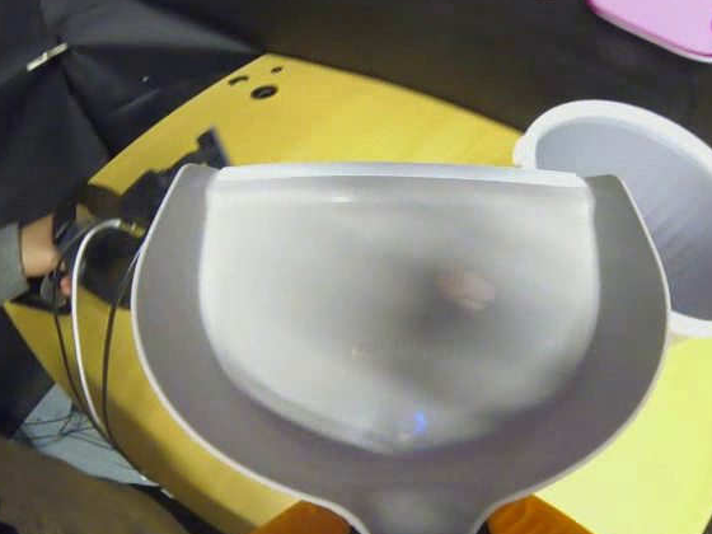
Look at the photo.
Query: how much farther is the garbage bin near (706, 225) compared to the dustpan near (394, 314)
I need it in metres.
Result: 0.103 meters
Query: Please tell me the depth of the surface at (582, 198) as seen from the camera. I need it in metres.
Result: 0.162 meters
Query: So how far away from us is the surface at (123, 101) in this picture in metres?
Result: 0.866 meters
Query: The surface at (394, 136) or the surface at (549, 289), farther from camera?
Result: The surface at (394, 136)
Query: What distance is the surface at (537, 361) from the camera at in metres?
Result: 0.145 meters
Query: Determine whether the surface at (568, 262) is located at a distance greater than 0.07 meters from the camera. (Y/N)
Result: Y
